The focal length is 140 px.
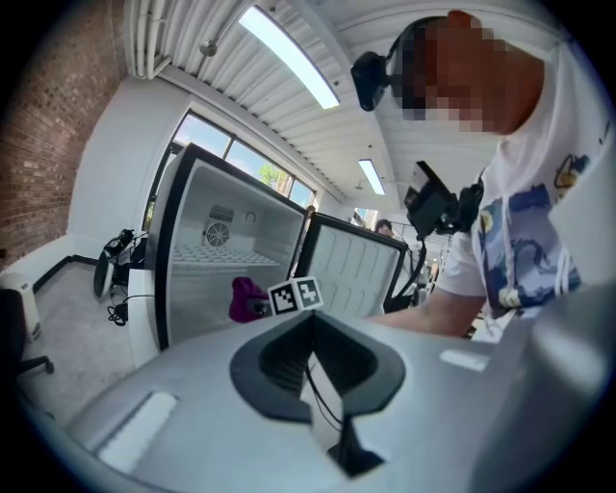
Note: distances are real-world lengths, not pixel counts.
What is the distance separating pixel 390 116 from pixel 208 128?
267.4cm

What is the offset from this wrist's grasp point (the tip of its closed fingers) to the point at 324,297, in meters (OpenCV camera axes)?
(0.046, 0.150, 0.388)

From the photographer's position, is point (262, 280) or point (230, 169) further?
point (262, 280)

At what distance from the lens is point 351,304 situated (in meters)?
0.51

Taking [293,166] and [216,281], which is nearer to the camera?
[216,281]

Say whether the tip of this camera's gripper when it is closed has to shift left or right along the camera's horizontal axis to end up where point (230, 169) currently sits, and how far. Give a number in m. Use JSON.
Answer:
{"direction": "left", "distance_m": 0.158}

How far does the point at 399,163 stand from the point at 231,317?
2831 mm

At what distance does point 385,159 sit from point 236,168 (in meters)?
2.31

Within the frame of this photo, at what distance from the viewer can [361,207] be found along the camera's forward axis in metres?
4.00

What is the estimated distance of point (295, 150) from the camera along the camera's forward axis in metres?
2.69

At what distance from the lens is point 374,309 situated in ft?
1.67

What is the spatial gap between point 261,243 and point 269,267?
107 millimetres

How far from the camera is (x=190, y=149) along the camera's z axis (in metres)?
0.17

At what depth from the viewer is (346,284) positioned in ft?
1.66

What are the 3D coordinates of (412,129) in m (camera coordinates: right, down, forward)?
(1.261, -1.372, 1.288)

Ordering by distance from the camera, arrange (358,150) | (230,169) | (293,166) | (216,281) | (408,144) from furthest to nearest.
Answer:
(293,166) > (358,150) > (408,144) > (216,281) > (230,169)

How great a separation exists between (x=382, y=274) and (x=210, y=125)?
3034 mm

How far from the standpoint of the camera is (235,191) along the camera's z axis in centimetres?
34.0

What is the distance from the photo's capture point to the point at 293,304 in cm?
24.5

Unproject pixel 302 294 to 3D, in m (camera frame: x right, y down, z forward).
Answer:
(-0.013, 0.099, 0.257)

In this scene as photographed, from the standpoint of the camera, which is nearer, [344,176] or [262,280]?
[262,280]

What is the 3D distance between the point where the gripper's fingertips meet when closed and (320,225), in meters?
0.38

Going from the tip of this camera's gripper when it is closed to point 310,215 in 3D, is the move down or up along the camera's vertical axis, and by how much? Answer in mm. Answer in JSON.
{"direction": "up", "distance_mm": 142}

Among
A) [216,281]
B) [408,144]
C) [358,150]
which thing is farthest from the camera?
[358,150]

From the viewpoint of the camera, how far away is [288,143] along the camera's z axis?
2521 mm

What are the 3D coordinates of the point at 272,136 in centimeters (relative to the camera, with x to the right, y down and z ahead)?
(-67.3, -189.7, 224.3)

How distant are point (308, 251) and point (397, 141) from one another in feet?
7.16
